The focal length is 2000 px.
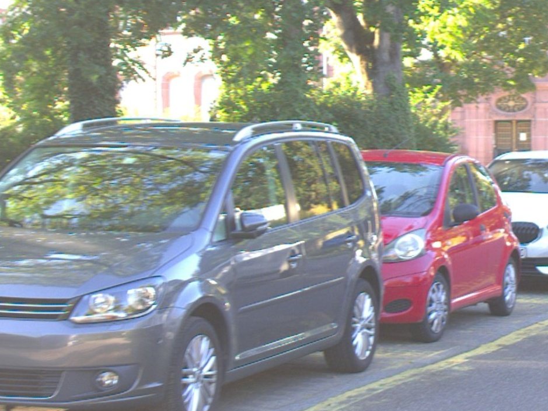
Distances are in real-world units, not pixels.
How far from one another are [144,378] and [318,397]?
2230 millimetres

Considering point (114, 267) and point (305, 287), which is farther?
point (305, 287)

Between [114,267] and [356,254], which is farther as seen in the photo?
[356,254]

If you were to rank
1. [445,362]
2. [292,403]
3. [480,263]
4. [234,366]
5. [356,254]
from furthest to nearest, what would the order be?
[480,263]
[445,362]
[356,254]
[292,403]
[234,366]

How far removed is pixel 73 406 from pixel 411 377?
3.75m

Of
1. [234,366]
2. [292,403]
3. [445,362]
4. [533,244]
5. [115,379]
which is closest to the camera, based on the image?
[115,379]

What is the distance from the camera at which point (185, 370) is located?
10.5 meters

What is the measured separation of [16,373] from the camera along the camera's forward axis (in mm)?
10135

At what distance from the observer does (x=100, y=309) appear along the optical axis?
1028 cm

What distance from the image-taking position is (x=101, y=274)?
34.1 ft

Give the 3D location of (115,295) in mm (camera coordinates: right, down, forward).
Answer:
(-809, 457, 10283)

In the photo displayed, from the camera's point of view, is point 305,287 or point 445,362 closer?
point 305,287

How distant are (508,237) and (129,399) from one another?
728 cm

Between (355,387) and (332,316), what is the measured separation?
2.31ft

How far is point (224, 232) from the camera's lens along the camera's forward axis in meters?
11.1

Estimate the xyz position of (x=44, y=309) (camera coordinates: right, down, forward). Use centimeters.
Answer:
(-117, 53, 1026)

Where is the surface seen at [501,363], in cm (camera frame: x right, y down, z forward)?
(164, 113, 1447)

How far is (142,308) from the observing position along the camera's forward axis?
1031 centimetres

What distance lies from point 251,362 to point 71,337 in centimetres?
158

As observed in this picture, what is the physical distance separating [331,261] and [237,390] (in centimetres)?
151

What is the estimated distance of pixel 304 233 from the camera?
12.1 metres

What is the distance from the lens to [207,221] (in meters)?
13.1

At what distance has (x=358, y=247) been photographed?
41.9ft
